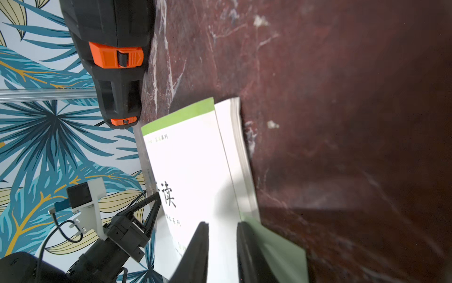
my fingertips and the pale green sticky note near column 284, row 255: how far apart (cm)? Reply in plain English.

The gap between the jaw tips and the pale green sticky note near column 284, row 255 is about 3.5 centimeters.

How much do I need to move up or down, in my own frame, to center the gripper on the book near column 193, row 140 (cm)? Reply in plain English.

The gripper-frame vertical offset from the gripper line to the book near column 193, row 140 comes out to 3.3 centimeters up.

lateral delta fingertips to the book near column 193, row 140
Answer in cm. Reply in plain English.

For the fingers to line up with the book near column 193, row 140, the hand should shift 2.3 centimeters left.

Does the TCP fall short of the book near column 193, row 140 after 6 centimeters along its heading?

no

